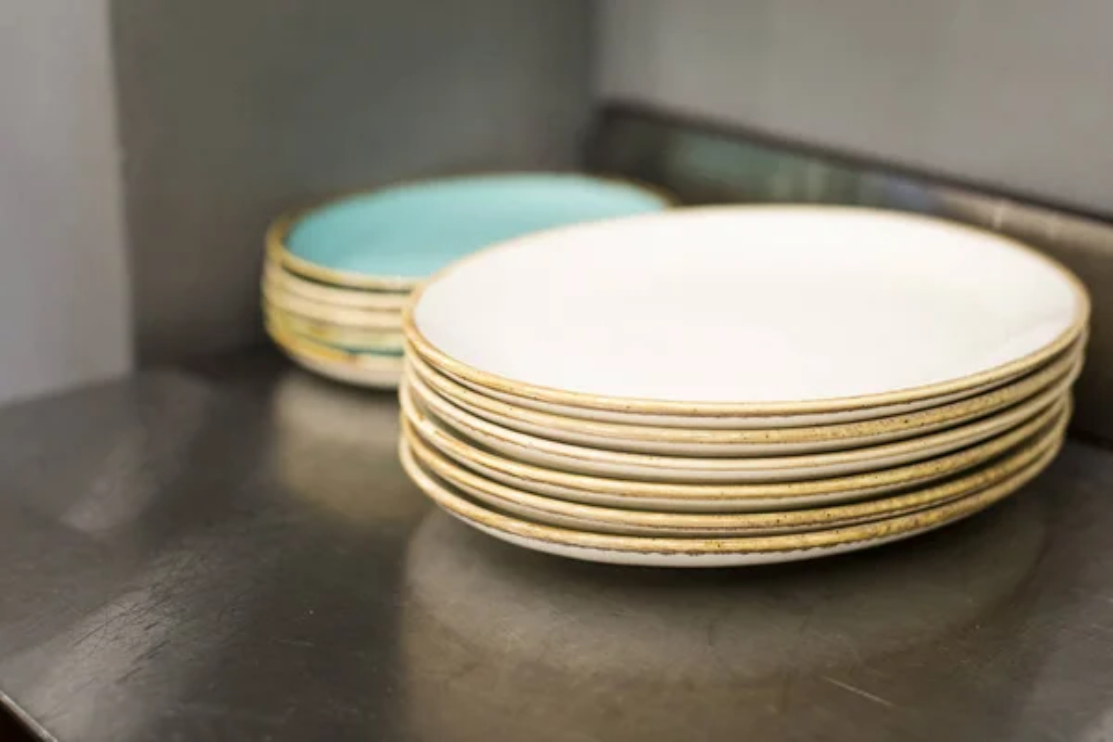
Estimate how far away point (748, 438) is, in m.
0.750
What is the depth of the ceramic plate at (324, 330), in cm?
104.2
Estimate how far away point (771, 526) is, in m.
0.766
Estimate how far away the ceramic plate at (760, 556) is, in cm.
77.0
